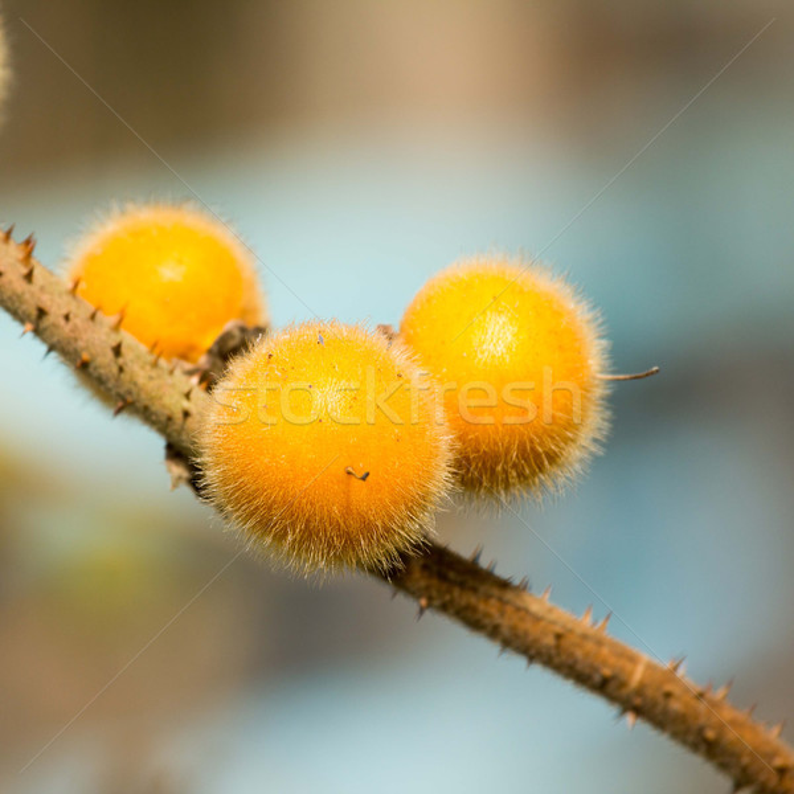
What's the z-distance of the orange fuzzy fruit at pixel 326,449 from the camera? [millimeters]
129

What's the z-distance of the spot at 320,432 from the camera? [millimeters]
128

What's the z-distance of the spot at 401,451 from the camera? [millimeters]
131

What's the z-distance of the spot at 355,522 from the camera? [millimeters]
132

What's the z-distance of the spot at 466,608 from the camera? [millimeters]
141

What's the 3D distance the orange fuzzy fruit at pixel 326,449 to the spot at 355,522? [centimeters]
0.9

